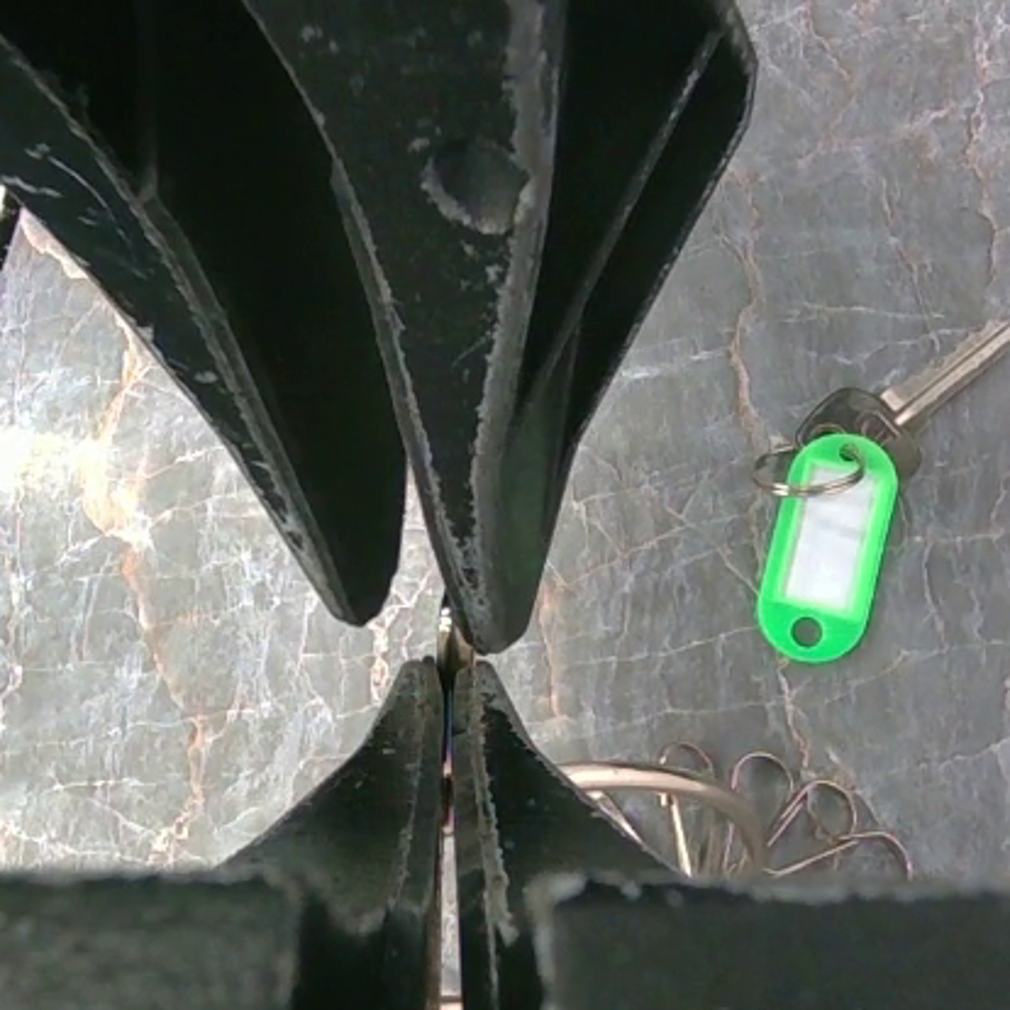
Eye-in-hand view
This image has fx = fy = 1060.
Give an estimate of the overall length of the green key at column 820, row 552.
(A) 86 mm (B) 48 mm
B
